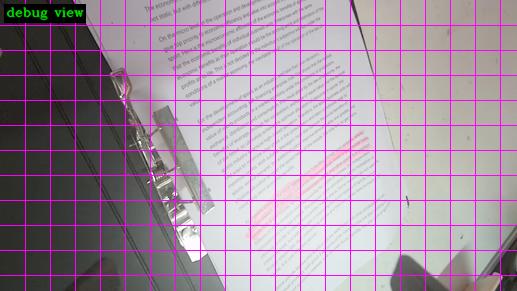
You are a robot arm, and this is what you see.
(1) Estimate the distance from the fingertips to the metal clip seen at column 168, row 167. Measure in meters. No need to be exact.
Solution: 0.11 m.
